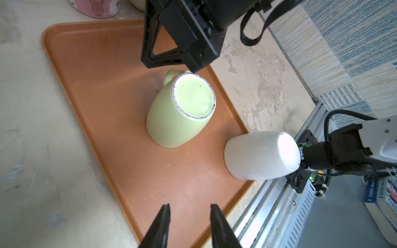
Estimate, in the real 3D scene, the distance from the green mug at (180, 114) to the white mug at (258, 154). [cm]
=> about 14.5 centimetres
Pixel (83, 85) to pixel (128, 41), how far? [cm]
=> about 11.5 centimetres
Distance, pixel (45, 107) to pixel (163, 16)? [cm]
=> about 20.4 centimetres
What's the depth of the green mug at (180, 114) in this frame? [cm]
=> about 15.1 centimetres
depth from camera for the white mug at (258, 154)
[cm]
=> about 21.6 centimetres
